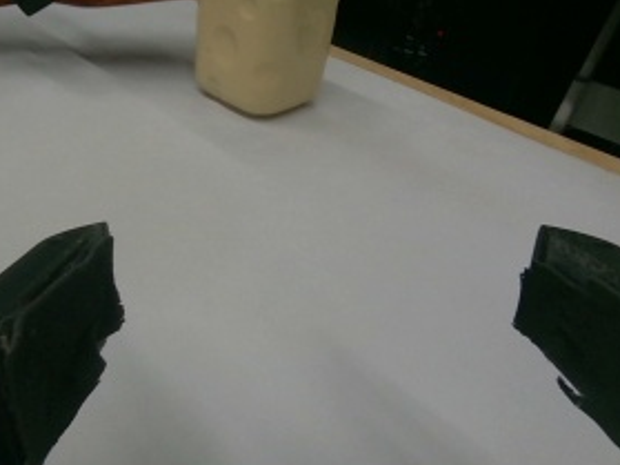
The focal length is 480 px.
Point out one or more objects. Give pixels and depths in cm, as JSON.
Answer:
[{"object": "cup", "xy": [270, 27], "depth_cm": 31.6}]

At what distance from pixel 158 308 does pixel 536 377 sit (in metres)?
0.16

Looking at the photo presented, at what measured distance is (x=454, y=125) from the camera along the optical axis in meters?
0.42

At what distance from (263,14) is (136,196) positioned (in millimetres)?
149

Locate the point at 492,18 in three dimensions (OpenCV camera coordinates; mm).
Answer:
(622, -735, 1698)

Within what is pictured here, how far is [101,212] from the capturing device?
0.791ft

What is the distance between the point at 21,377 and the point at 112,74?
0.38 m

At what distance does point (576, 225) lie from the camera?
32.1cm

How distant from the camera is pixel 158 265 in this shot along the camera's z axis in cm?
21.9

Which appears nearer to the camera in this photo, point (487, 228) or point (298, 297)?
point (298, 297)

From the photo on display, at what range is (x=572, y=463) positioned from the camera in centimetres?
18.2

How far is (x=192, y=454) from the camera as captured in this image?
154 millimetres

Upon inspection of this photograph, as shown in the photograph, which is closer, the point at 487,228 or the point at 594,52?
the point at 487,228

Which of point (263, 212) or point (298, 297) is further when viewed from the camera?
point (263, 212)

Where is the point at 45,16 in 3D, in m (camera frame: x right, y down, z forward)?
(-0.272, -0.222, 0.468)

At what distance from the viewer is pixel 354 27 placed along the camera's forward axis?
2.10 metres

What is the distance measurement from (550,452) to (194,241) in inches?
6.74

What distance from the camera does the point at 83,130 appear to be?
0.30 m
